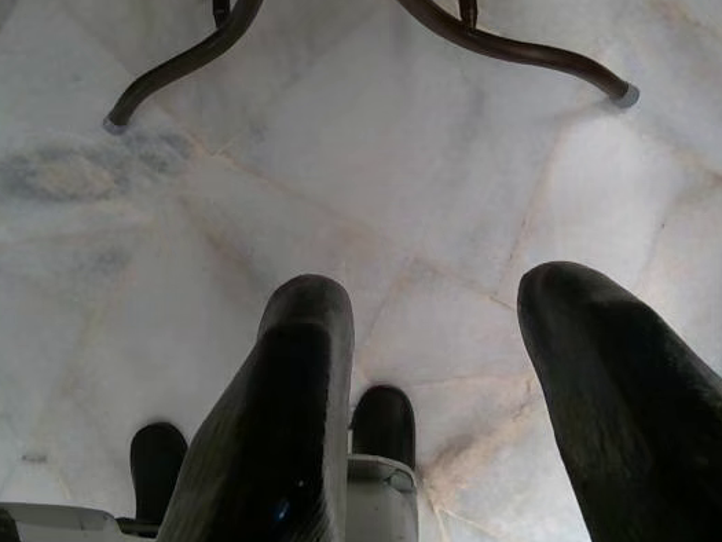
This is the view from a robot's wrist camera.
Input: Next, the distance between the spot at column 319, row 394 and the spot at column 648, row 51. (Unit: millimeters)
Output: 744 mm
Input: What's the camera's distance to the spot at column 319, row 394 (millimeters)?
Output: 74 mm
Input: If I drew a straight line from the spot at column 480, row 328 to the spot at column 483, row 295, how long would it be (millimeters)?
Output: 39 mm
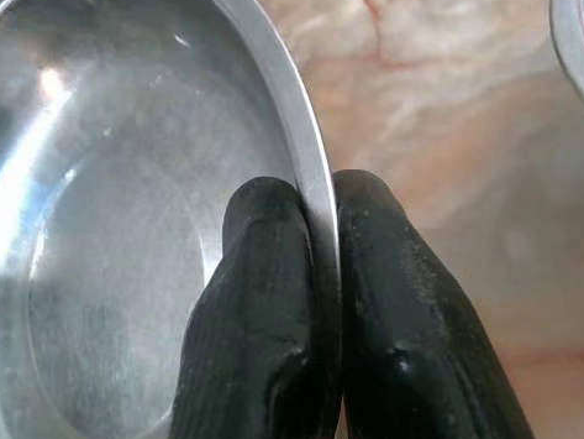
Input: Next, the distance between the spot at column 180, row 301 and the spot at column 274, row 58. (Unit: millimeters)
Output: 71 mm
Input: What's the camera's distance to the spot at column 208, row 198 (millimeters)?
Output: 130 mm
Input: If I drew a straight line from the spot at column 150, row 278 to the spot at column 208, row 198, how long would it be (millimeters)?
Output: 29 mm
